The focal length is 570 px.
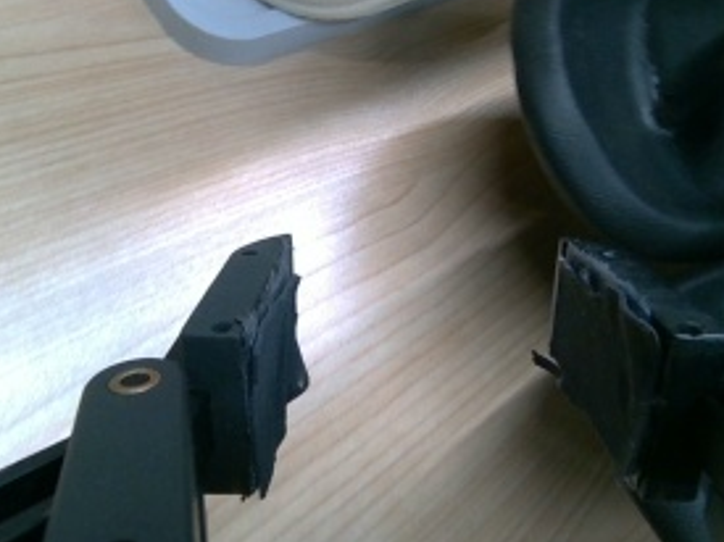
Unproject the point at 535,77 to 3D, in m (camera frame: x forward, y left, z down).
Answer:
(0.157, -0.048, -0.054)

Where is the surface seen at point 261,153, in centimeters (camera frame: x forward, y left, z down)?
(18.8, 3.3, -3.8)

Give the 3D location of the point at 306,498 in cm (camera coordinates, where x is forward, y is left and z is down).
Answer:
(15.2, 1.5, 6.1)

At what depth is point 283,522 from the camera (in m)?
0.148

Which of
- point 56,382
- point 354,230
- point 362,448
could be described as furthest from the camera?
point 354,230

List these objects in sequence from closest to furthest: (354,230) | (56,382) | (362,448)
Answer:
(56,382) → (362,448) → (354,230)

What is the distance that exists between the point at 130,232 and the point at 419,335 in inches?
3.64

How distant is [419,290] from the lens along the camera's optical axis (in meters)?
0.191

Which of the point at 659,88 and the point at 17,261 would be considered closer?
the point at 17,261

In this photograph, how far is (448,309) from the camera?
0.631 ft

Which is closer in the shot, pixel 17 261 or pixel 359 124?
pixel 17 261

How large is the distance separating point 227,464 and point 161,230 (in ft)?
0.334

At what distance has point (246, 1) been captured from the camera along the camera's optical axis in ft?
0.643

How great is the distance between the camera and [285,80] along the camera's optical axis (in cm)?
20.2

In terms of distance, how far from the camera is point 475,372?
18.7 centimetres

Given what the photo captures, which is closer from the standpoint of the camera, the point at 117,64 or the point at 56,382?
the point at 56,382

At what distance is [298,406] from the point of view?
161 millimetres

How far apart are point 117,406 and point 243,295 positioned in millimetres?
24

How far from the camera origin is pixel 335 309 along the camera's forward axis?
0.177m

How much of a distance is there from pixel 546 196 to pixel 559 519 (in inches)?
4.80

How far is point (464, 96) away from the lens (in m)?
0.235

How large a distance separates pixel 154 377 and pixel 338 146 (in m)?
0.141

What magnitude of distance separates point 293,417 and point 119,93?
112 mm
